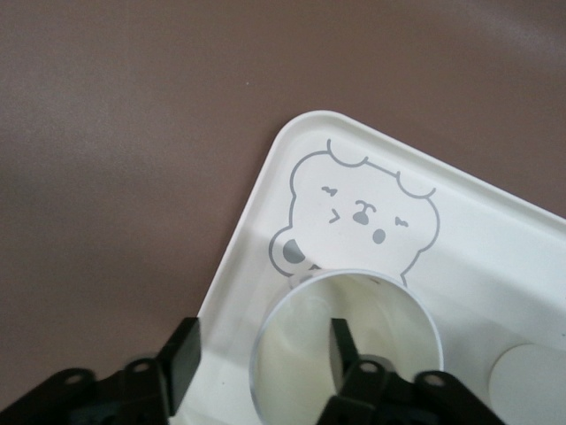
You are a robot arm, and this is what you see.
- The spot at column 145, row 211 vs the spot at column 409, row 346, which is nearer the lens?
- The spot at column 409, row 346.
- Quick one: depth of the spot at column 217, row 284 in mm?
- 203 mm.
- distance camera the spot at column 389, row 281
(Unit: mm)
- 162 mm.
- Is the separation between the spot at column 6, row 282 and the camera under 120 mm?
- No.
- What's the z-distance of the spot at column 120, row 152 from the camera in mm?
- 209 mm.
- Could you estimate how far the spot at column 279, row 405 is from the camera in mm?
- 150 mm.
